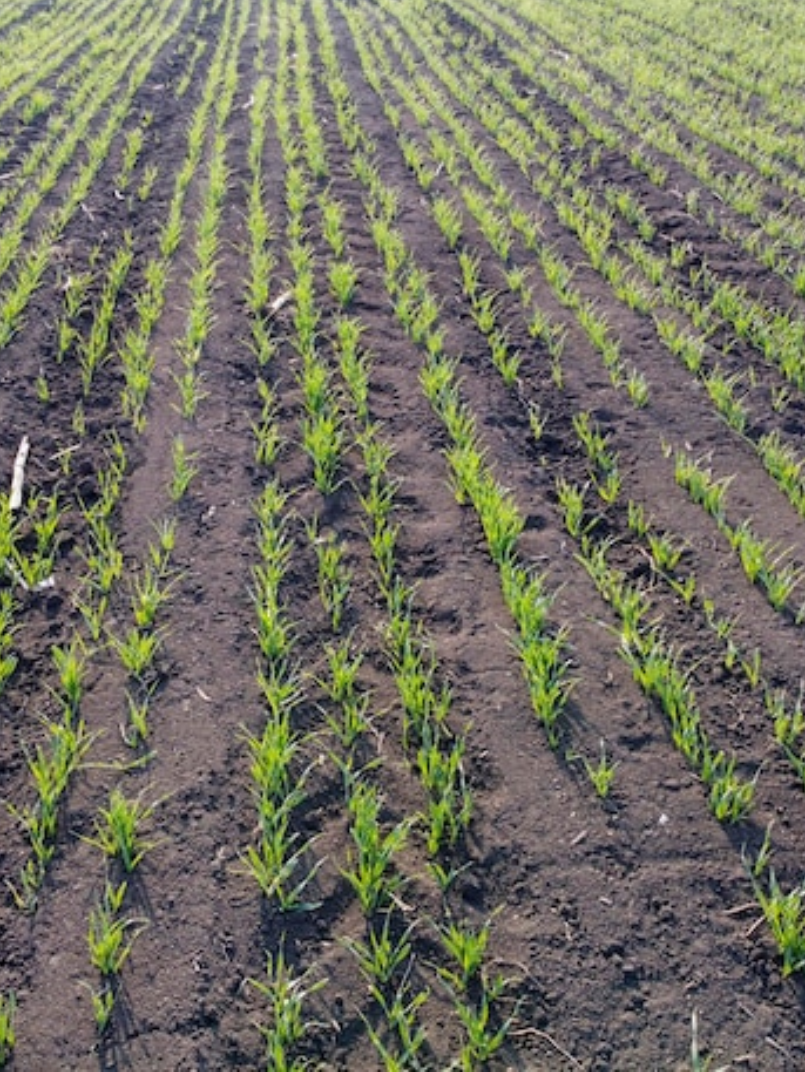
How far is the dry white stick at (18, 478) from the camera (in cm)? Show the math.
Opposite edges: (24, 435), (13, 511)
True size ≈ 37.1 cm
Apparent size = √((24 − 13)² + (511 − 435)²) = 77 px
Focal length ≈ 980 px
Distance from the camera = focal length × true size ÷ apparent size = 980 × 37.1 ÷ 77 = 472.2 cm
